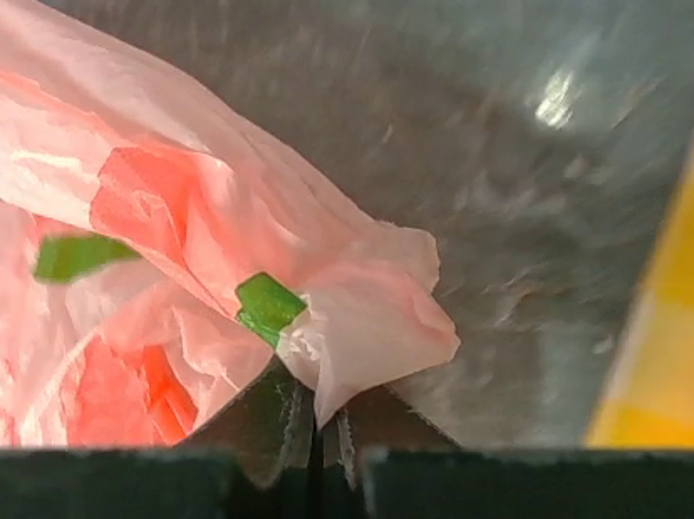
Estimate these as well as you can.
Tell me how far into the scene point column 93, row 178 sits, measured from the camera.
About 5.4 inches.

Of point column 585, row 436 and point column 656, row 71, which is a longer way from the camera?
Point column 585, row 436.

What depth does the camera see point column 592, row 283 at?
About 6.1 inches.

What's the depth to point column 684, row 444?
About 5.6 inches.

